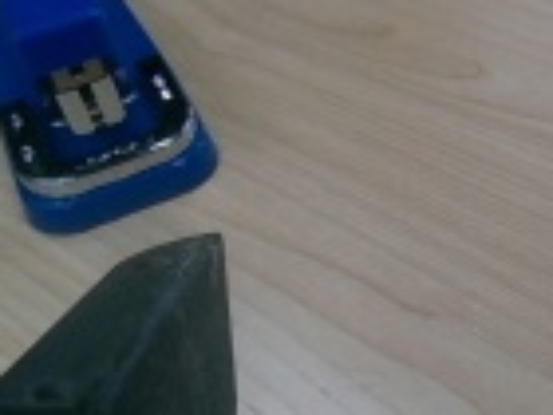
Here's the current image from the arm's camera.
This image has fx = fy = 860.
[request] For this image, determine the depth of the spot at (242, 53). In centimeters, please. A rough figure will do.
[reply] It's roughly 32cm from the lens.
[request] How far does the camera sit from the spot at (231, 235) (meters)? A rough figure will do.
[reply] 0.26m or so.
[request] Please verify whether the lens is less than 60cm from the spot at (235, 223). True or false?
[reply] True
